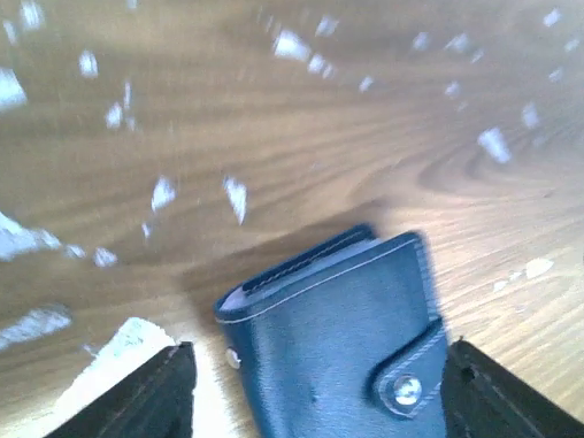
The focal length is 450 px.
Looking at the point at (328, 206) and the point at (491, 425), the camera sits closer to the point at (491, 425).
Between the point at (327, 135) and the point at (208, 376), the one lying at greater depth is the point at (327, 135).
In camera coordinates, the point at (569, 158) has a depth of 24.6 cm.
The point at (545, 166) sits 23.5 cm from the camera.
Measured from the camera, the point at (7, 400) is 12.2 cm away.
The distance from the point at (328, 206) to the point at (327, 135) is 2.7 cm.
A straight line from the point at (569, 158) to the point at (208, 376) would be 22.6 cm long.
